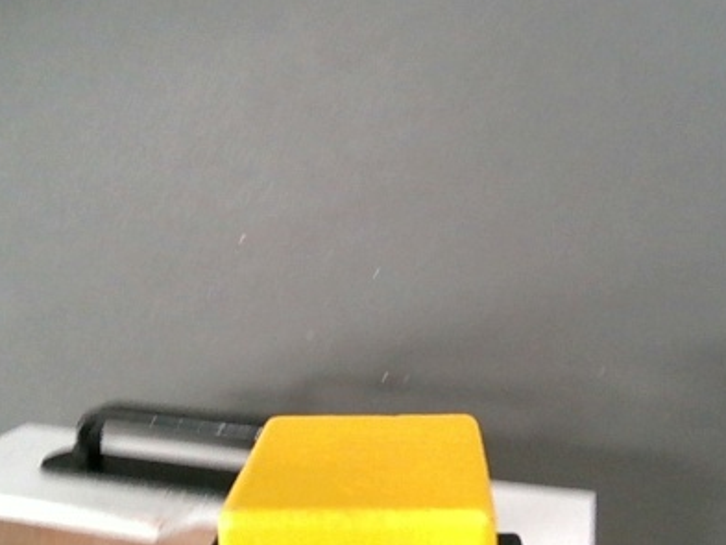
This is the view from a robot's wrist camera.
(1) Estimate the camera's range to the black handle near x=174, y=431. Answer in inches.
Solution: 14.1 inches
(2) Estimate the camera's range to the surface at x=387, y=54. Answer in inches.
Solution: 16.7 inches
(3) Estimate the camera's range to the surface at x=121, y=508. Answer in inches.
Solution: 11.9 inches
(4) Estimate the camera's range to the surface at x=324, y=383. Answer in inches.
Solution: 18.4 inches
